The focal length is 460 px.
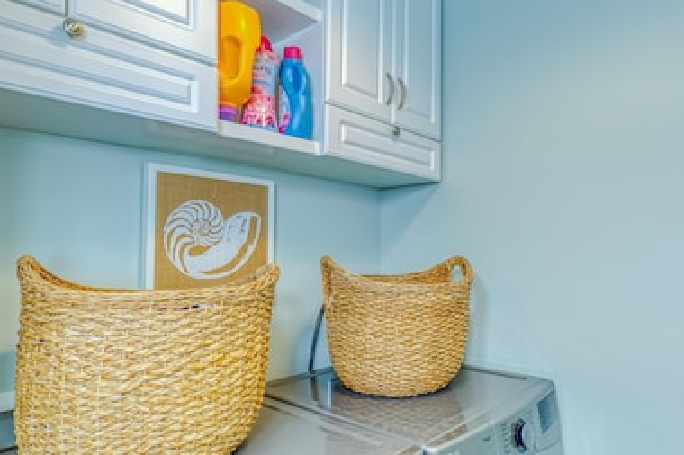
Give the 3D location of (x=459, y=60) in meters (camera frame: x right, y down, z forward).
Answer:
(0.44, -0.61, 1.68)

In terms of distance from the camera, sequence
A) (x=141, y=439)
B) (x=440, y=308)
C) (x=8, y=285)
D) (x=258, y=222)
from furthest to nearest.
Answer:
1. (x=258, y=222)
2. (x=440, y=308)
3. (x=8, y=285)
4. (x=141, y=439)

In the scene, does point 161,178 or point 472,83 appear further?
point 472,83

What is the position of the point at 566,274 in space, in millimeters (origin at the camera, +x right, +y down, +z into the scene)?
(694, 146, 1387)

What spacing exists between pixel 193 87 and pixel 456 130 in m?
0.99

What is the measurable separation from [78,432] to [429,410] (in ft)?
2.52

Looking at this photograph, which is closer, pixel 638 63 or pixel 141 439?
pixel 141 439

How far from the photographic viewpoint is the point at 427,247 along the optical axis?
174 centimetres

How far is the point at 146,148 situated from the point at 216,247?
1.08ft

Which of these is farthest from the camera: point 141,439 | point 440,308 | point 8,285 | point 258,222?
point 258,222

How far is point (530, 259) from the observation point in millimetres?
1466

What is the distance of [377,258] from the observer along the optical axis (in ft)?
6.18

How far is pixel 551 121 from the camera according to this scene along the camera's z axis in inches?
56.6

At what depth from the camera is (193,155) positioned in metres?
1.34

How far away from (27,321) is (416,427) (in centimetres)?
78

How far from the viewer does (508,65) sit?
5.09 feet

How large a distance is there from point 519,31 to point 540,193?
0.55 metres

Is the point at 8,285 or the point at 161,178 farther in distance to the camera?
the point at 161,178

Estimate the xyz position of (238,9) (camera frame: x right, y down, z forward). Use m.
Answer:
(-0.24, -0.51, 1.12)

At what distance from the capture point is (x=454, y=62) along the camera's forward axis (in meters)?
1.69

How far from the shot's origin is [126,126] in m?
1.04

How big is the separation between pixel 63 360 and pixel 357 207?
1.23m

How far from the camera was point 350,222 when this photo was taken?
5.83 ft
